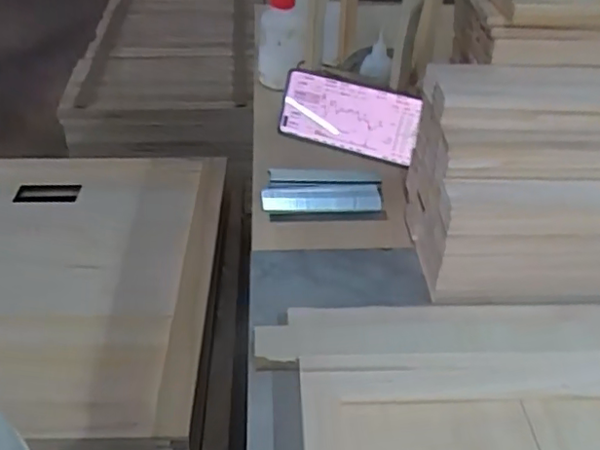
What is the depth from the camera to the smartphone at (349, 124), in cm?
66.8
